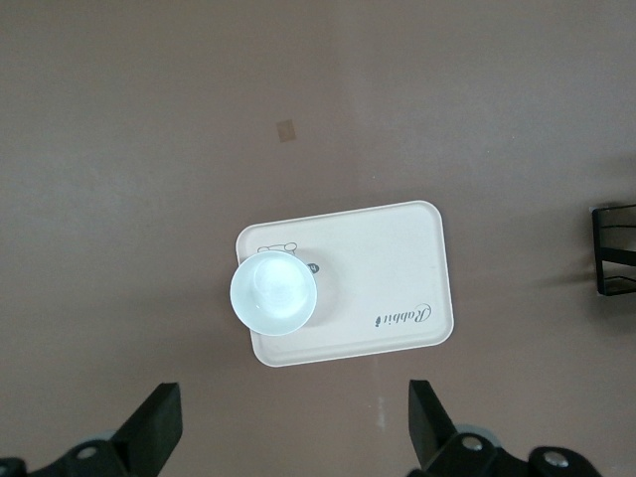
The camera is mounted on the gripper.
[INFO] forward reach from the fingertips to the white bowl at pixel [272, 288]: 40.0 centimeters
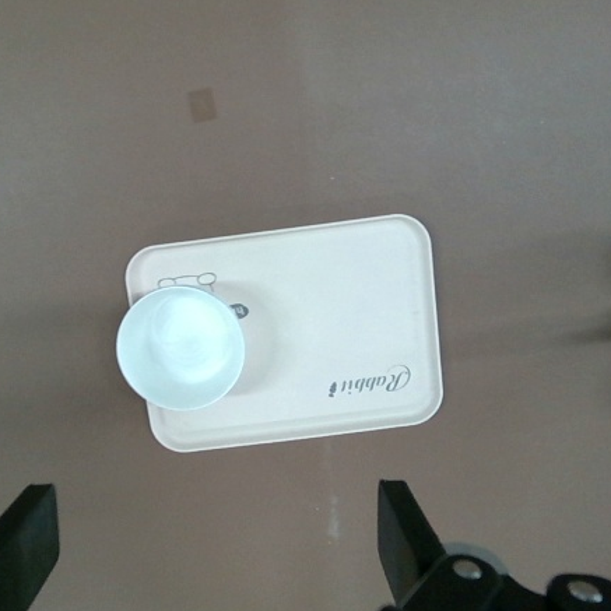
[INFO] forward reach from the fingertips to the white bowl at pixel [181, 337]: 37.7 centimeters
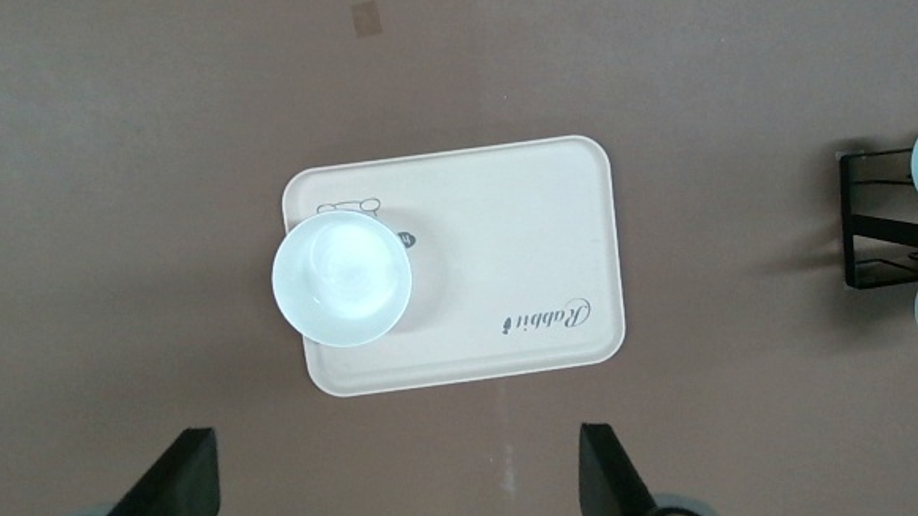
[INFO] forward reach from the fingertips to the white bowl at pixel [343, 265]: 39.5 centimeters
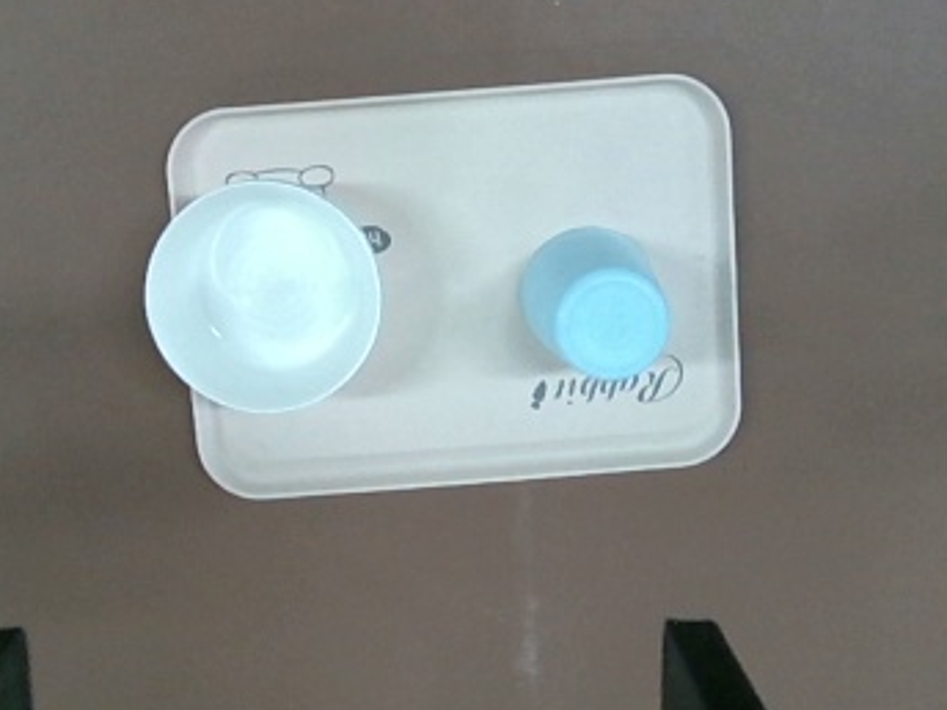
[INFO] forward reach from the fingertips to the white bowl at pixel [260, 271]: 41.4 centimeters
